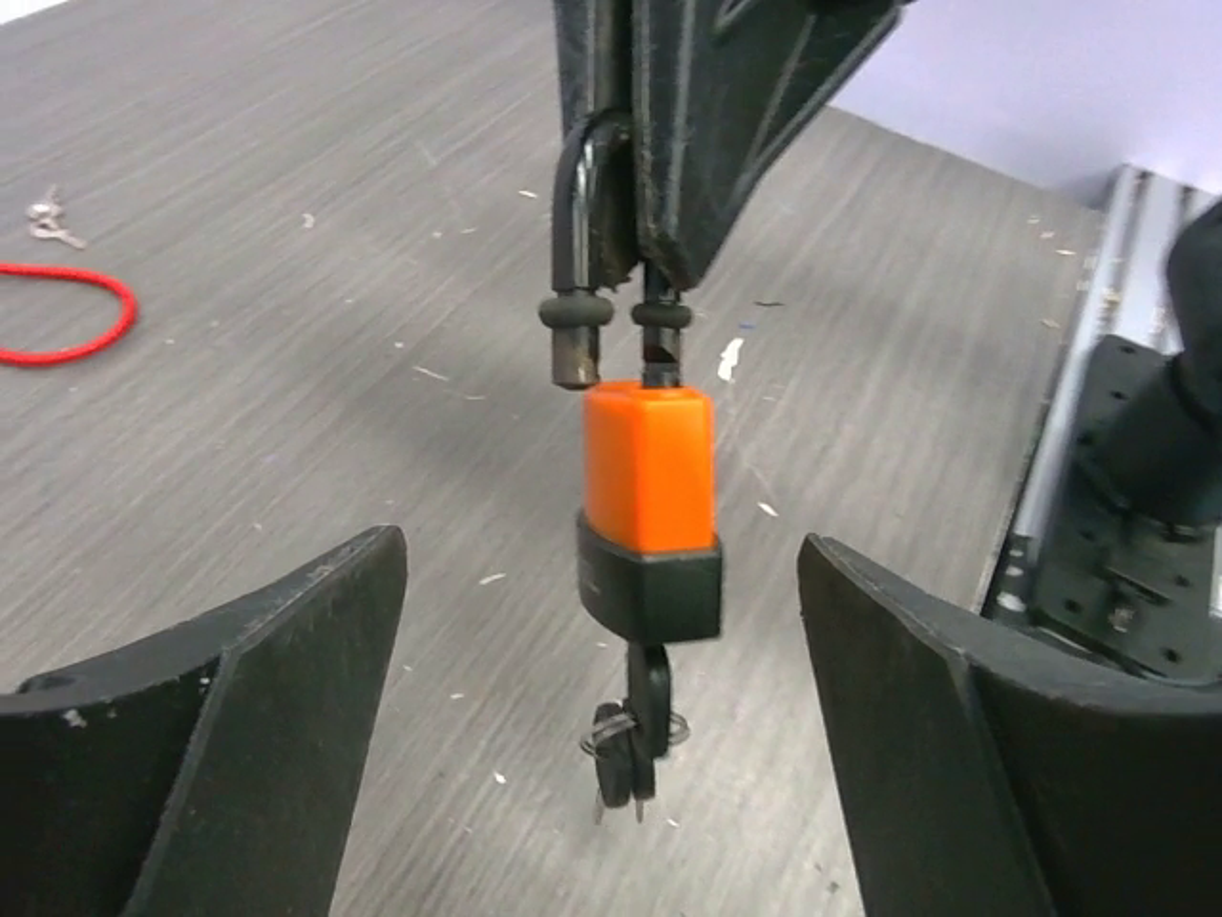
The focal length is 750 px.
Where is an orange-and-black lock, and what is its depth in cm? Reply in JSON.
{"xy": [646, 524], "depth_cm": 12.0}
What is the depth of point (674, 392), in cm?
12.1
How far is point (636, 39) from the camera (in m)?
0.107
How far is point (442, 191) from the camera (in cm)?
44.4
